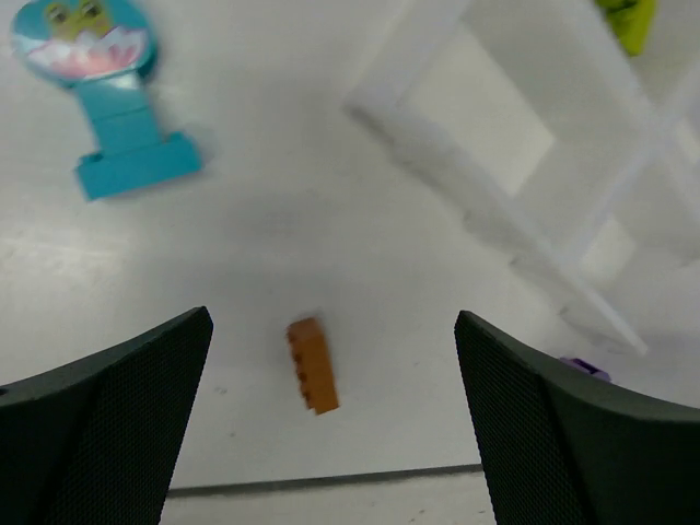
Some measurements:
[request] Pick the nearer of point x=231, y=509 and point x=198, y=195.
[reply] Point x=198, y=195.
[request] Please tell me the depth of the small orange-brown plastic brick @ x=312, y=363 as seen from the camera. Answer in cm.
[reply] 30.4 cm.
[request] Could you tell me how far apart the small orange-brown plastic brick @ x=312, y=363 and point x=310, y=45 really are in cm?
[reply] 21.6 cm.
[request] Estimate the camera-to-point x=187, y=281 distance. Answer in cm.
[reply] 28.9 cm.
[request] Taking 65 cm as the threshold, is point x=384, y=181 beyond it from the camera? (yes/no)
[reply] No.
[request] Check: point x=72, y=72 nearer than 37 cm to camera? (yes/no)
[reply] Yes.
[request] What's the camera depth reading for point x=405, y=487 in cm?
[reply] 40.1 cm.
